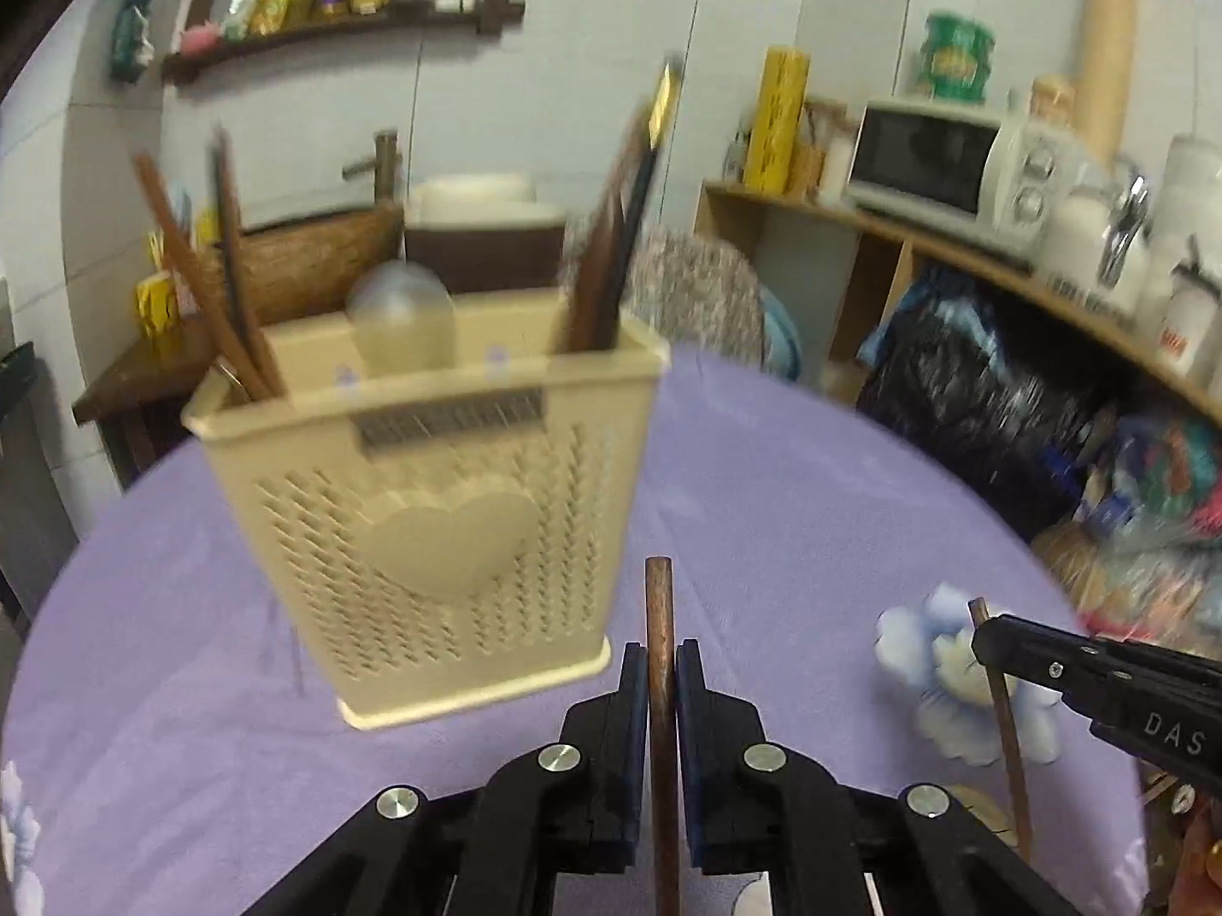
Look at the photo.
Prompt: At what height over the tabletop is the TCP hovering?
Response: 10.3 centimetres

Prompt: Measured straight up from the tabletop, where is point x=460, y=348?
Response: 13.6 centimetres

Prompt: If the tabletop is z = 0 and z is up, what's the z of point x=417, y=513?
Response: 11.3 centimetres

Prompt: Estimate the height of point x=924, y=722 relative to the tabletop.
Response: 0.0 centimetres

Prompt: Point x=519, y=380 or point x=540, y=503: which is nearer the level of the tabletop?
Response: point x=540, y=503

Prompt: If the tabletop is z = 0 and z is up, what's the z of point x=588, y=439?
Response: 12.9 centimetres

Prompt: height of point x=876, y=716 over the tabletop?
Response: 0.0 centimetres

